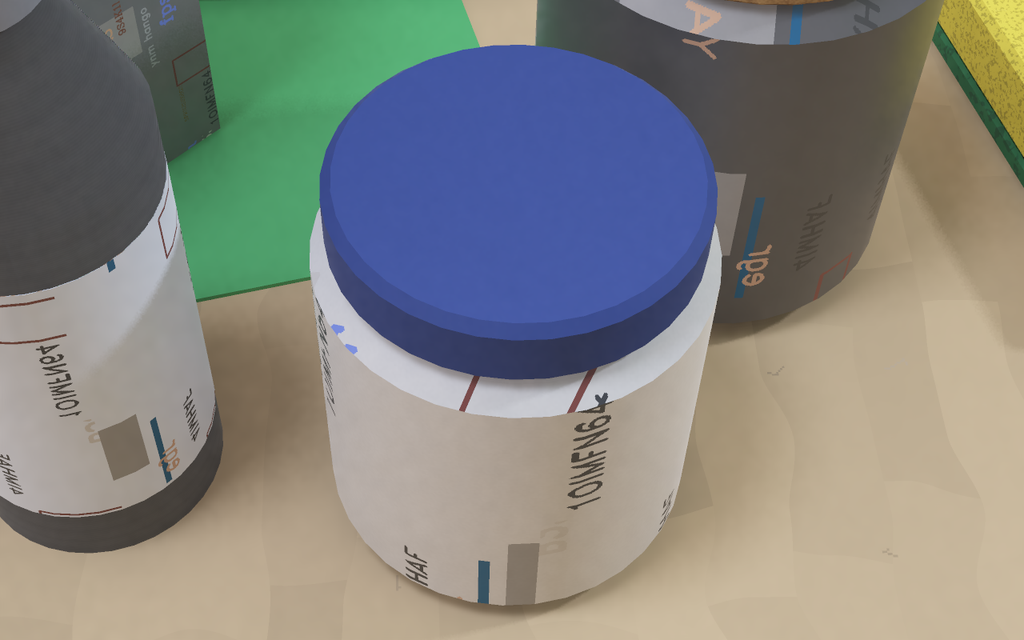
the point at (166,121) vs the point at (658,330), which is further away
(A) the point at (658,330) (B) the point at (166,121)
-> (B) the point at (166,121)
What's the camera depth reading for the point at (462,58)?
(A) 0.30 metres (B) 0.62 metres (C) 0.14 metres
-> (A) 0.30 metres
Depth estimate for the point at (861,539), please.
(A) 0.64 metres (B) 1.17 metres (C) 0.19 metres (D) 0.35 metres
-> (D) 0.35 metres
